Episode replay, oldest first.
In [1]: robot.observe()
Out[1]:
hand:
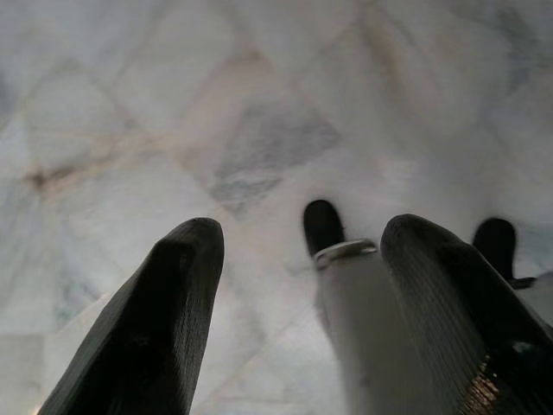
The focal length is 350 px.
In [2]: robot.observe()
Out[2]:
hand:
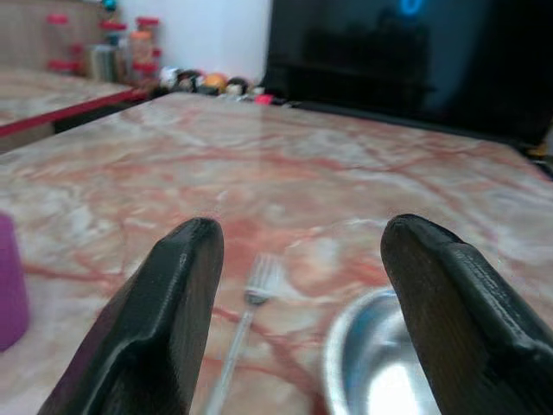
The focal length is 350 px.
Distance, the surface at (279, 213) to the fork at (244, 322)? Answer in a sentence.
The fork at (244, 322) lies at a distance from the surface at (279, 213) of about 0.168 metres.

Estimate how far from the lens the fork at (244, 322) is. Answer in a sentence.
The z-distance from the camera to the fork at (244, 322) is 0.267 metres.

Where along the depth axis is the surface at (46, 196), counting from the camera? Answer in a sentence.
The surface at (46, 196) sits 0.398 metres from the camera.

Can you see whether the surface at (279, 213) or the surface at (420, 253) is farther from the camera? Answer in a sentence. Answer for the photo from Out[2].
Looking at the surface at (279, 213) and the surface at (420, 253), the one further back is the surface at (279, 213).

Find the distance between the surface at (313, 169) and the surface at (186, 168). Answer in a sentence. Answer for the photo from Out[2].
The straight-line distance between the surface at (313, 169) and the surface at (186, 168) is 0.190 metres.

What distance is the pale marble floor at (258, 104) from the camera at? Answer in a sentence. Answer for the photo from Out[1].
The range from the camera to the pale marble floor at (258, 104) is 0.634 metres.

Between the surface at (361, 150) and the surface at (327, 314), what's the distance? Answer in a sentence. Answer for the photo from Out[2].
Going straight from the surface at (361, 150) to the surface at (327, 314) covers 0.435 metres.

